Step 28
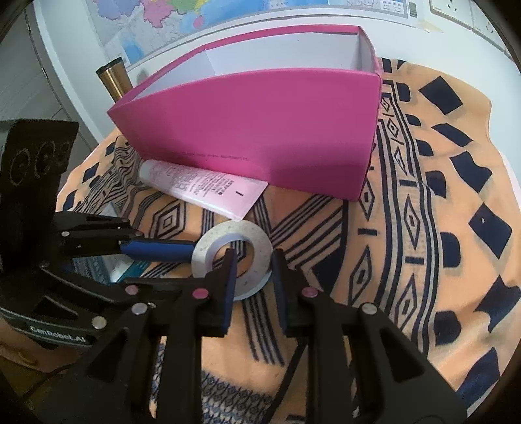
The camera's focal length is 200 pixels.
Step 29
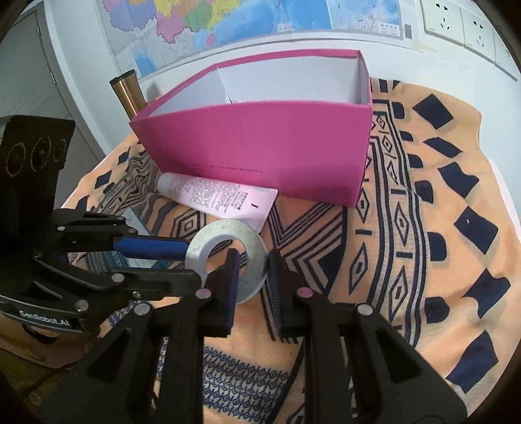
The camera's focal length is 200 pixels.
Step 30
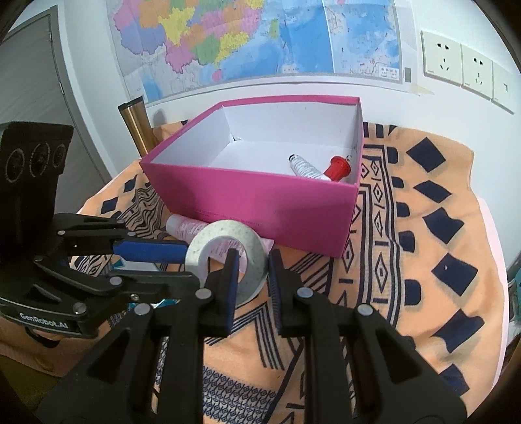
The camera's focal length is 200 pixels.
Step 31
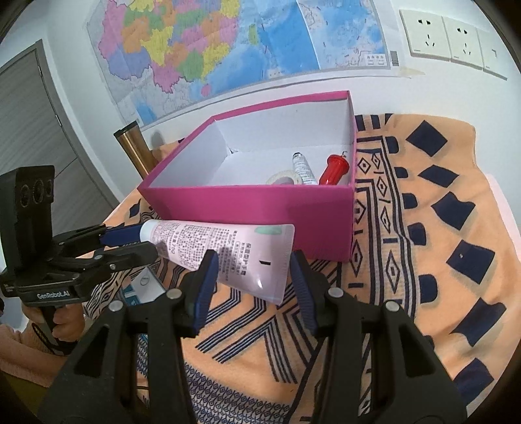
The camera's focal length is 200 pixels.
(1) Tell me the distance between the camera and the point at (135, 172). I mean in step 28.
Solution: It's about 0.269 m away.
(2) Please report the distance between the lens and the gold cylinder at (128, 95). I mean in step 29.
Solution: 0.428 m or so.
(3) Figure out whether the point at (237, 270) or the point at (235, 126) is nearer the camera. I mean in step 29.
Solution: That would be the point at (237, 270).
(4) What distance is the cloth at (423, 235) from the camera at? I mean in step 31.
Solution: Depth: 0.163 m.
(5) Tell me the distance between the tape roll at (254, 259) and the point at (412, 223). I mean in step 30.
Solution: Around 0.224 m, point to point.
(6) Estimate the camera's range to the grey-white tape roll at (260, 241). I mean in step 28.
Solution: About 0.134 m.
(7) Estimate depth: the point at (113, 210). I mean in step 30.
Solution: I'd estimate 0.377 m.
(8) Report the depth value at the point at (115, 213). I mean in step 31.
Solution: Around 0.495 m.
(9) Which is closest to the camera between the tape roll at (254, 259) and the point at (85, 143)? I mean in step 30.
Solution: It looks like the tape roll at (254, 259) is nearer.
